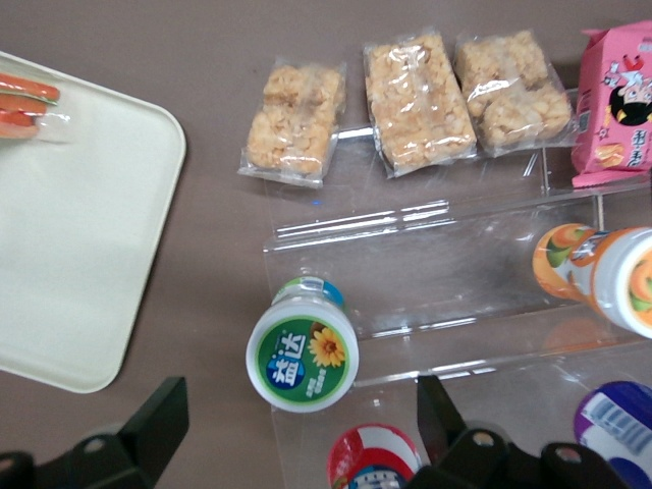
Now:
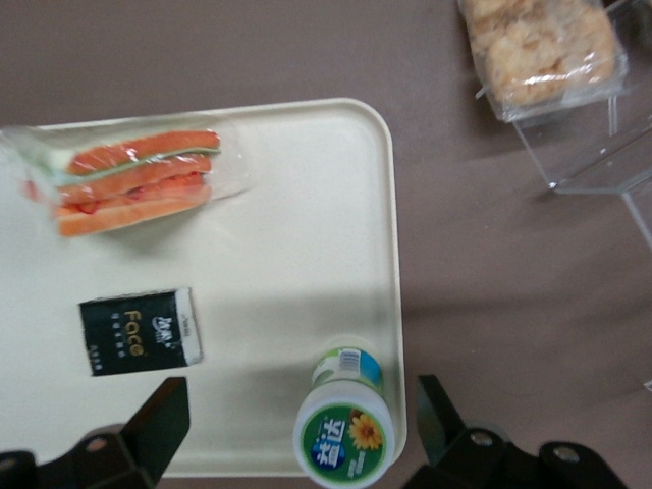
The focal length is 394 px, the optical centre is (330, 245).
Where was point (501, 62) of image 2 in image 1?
[254, 131]
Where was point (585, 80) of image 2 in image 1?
[295, 167]
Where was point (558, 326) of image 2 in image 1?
hidden
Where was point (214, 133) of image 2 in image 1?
[58, 91]
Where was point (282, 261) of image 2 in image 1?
[75, 208]
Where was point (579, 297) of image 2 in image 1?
hidden
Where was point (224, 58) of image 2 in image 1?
[88, 35]
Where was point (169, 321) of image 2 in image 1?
out of view
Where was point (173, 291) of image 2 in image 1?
out of view
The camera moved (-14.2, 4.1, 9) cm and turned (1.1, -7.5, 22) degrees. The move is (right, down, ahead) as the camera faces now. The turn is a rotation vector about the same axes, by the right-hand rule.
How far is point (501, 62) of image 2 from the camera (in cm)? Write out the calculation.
In image 1: (254, 131)
Lens distortion: small
Without the rotation = (254, 131) rotated by (-1.1, 7.5, -22) degrees = (271, 168)
Disparity in x = 271 - 501 = -230 px
Pixels from centre = 271 - 330 = -59 px
Depth = (focal length · move right - pixels from centre · move ahead) / disparity = (394 · (-14.2) - (-59) · 9) / (-230) = (-5594.8 - (-531)) / (-230) = -5063.8 / (-230) = 22.0 cm
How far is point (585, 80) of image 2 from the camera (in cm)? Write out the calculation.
In image 1: (295, 167)
Lens distortion: small
Without the rotation = (295, 167) rotated by (-1.1, 7.5, -22) degrees = (321, 184)
Disparity in x = 321 - 585 = -264 px
Pixels from centre = 321 - 330 = -9 px
Depth = (focal length · move right - pixels from centre · move ahead) / disparity = (394 · (-14.2) - (-9) · 9) / (-264) = (-5594.8 - (-81)) / (-264) = -5513.8 / (-264) = 20.9 cm
